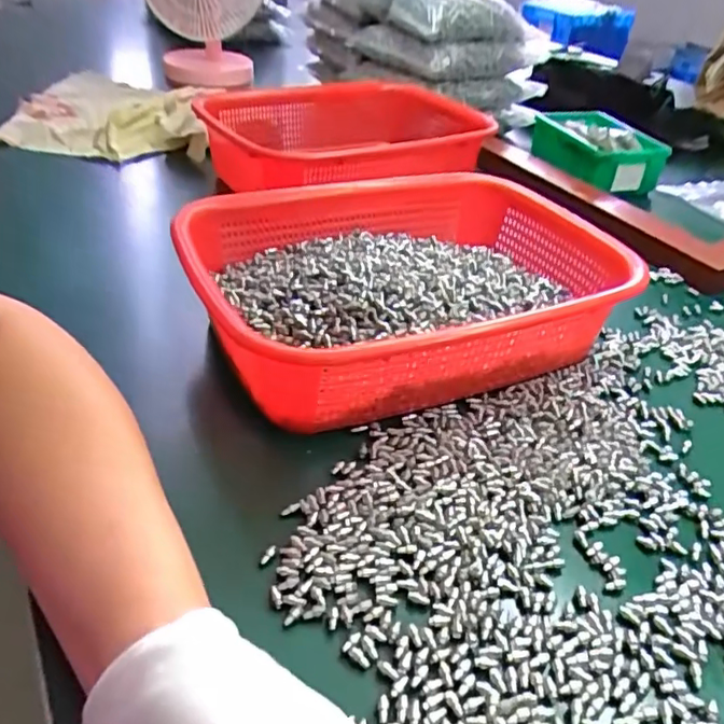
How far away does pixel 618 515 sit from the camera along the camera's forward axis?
1.095ft

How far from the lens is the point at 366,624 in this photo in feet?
0.888

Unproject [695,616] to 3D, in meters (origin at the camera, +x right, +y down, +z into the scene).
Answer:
(0.152, 0.116, 0.287)

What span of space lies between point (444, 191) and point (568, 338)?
185 millimetres

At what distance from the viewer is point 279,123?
0.707 meters

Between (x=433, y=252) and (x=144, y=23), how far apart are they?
95.4 centimetres

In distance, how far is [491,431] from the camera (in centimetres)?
37.3

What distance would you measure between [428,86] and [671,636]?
721 mm

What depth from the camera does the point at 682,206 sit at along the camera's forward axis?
0.726m

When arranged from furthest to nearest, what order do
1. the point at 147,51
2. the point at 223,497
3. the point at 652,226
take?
1. the point at 147,51
2. the point at 652,226
3. the point at 223,497

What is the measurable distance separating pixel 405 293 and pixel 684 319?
253mm

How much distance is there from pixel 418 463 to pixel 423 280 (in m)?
0.141

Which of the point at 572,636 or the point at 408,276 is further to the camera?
the point at 408,276

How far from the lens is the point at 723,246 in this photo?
630 millimetres

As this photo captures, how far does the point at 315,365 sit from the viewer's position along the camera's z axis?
30.6 centimetres

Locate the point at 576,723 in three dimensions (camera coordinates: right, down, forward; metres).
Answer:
(0.084, 0.141, 0.246)

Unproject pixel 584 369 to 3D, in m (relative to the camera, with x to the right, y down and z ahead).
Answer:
(0.154, 0.005, 0.436)

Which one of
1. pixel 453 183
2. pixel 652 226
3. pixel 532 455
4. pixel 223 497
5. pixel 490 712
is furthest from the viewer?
pixel 652 226

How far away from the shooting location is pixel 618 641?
27.4 centimetres

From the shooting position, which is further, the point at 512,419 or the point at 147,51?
the point at 147,51

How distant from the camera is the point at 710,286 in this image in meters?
0.550

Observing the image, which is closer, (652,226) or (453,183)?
(453,183)

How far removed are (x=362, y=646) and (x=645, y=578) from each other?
0.470 ft
